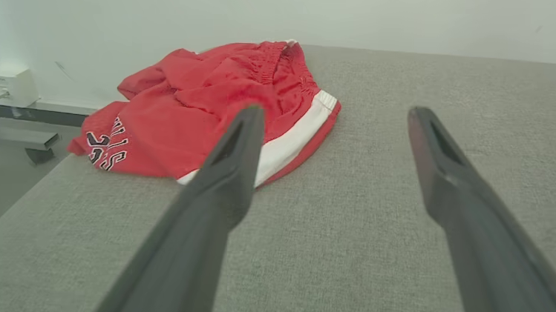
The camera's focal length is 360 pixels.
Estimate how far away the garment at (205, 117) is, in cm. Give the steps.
True size ≈ 24.5 cm
Opposite edges: (83, 124), (340, 110)
Apparent size = √((340 − 83)² + (124 − 110)²) = 257 px
Depth = focal length × true size ÷ apparent size = 360 × 24.5 ÷ 257 = 34.3 cm
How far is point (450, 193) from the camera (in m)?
0.080
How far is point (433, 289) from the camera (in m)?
0.213
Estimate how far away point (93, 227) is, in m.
0.254
